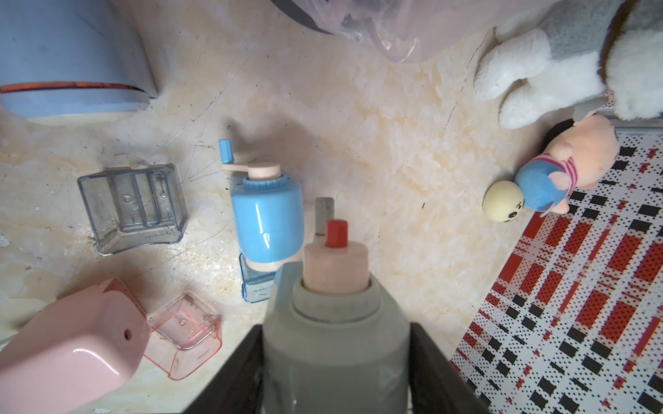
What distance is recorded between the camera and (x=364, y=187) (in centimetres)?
30.8

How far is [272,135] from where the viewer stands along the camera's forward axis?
24.3 cm

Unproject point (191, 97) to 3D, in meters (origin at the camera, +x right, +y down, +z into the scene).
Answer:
(-0.127, -0.089, 0.207)

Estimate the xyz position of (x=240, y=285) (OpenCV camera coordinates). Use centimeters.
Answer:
(-11.0, 8.9, 27.3)

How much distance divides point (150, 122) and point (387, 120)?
0.808ft

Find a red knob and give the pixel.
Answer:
[336, 233]

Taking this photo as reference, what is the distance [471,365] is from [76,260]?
734mm

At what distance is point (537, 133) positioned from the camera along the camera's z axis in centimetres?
43.6

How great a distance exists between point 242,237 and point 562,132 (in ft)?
1.73

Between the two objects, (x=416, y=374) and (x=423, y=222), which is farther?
(x=423, y=222)

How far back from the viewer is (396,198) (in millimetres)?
336

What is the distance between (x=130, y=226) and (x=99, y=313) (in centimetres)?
7.0

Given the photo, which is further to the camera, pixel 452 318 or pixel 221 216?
pixel 452 318

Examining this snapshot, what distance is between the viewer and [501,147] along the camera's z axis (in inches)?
15.91

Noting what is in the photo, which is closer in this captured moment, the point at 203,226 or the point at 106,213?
the point at 106,213

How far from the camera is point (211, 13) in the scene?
0.20 meters

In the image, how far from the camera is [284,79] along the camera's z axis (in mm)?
234

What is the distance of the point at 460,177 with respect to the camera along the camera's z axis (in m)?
0.38
